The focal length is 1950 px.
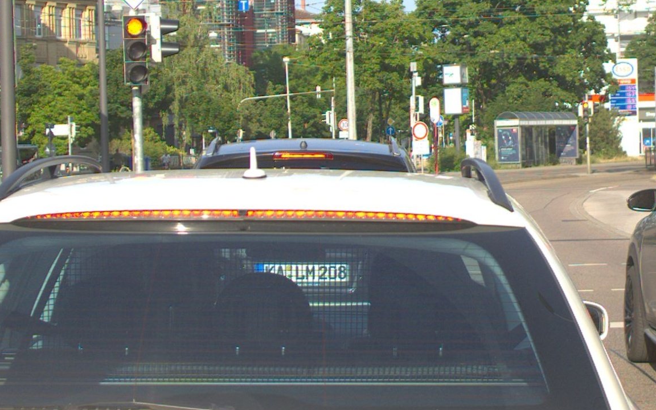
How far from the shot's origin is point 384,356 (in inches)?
134

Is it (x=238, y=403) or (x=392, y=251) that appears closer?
(x=238, y=403)

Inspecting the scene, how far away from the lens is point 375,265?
3.69m

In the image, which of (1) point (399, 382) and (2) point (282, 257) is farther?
(1) point (399, 382)

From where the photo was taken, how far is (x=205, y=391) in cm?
366

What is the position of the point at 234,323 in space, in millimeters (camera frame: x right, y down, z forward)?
(-160, 202, 3344)

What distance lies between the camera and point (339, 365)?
3366 millimetres

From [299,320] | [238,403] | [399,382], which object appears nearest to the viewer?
[238,403]

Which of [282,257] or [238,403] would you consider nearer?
[238,403]

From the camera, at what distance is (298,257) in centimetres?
365

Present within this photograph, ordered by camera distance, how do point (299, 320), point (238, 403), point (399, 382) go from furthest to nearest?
point (399, 382) > point (299, 320) > point (238, 403)

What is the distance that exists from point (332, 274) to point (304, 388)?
292mm

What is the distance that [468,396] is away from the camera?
3707 millimetres

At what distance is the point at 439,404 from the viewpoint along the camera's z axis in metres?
3.69

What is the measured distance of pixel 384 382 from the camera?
12.8 ft

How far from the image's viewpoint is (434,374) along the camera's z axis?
12.5 ft

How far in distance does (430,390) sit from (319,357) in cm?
48

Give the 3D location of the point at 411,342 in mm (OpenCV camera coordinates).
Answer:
(153, 252, 3597)

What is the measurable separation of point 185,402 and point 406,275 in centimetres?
61

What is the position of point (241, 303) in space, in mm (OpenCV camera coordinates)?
(-155, 176, 3500)

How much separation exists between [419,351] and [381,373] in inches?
5.2

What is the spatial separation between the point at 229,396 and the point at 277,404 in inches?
3.4

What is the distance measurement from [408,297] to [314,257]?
191mm
